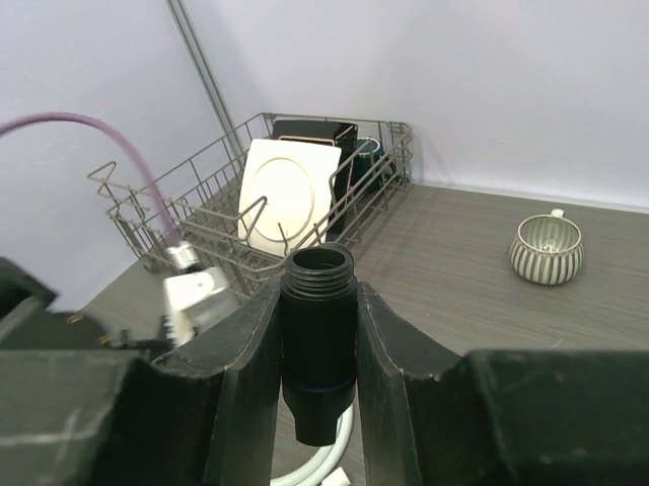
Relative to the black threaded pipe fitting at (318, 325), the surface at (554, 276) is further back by 46.1 cm.
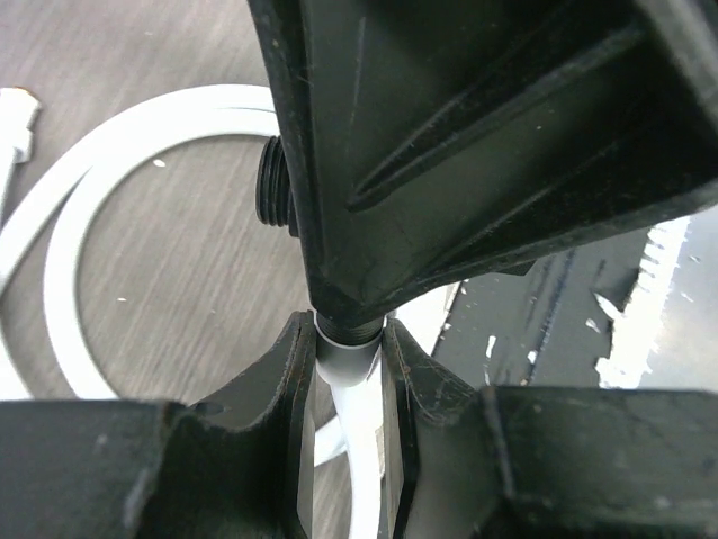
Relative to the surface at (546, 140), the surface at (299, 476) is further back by 3.3 cm.
